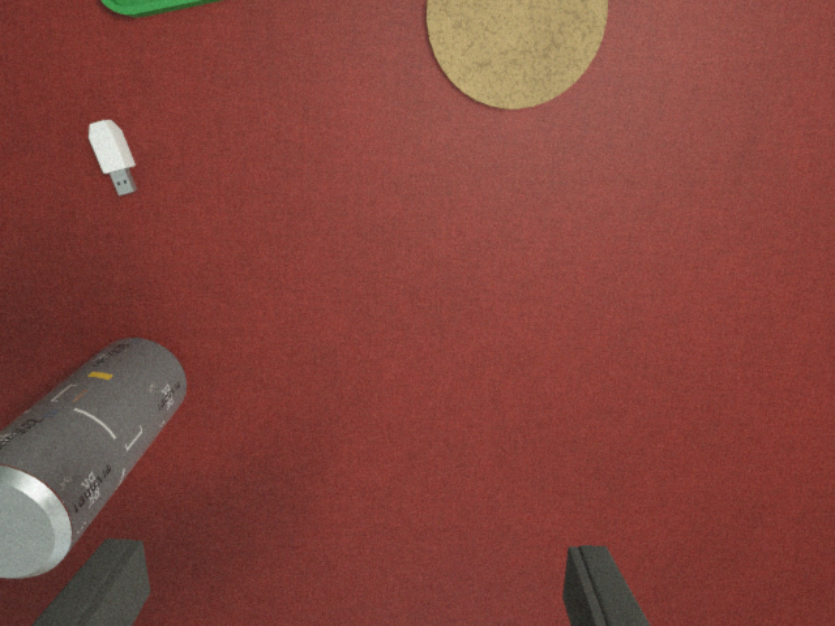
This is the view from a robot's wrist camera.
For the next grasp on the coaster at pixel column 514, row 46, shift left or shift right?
right

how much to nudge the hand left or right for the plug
14.0 centimetres to the left

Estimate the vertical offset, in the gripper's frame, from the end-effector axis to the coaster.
10.9 centimetres up

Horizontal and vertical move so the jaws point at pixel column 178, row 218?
11.7 centimetres to the left; 2.5 centimetres up

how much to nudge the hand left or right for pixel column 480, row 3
4.1 centimetres to the right

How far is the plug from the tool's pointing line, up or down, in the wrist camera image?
5.9 centimetres up

